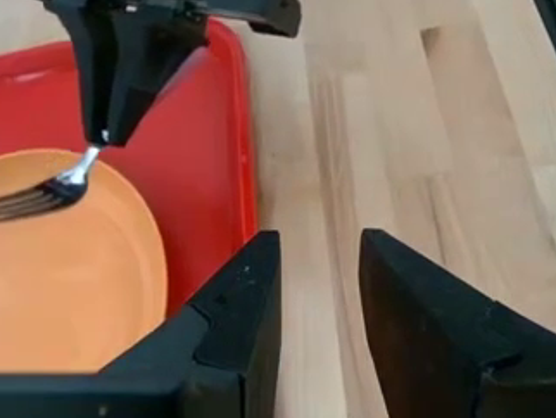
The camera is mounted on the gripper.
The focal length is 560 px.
Say the move that gets the fingers lined up with the plate @ <28, 296>. Use centimetres. left: 18.4 cm, down: 17.0 cm
How far ahead, along the approach direction, is the plate @ <28, 296> from the gripper fingers in centimetres? about 24.6 cm
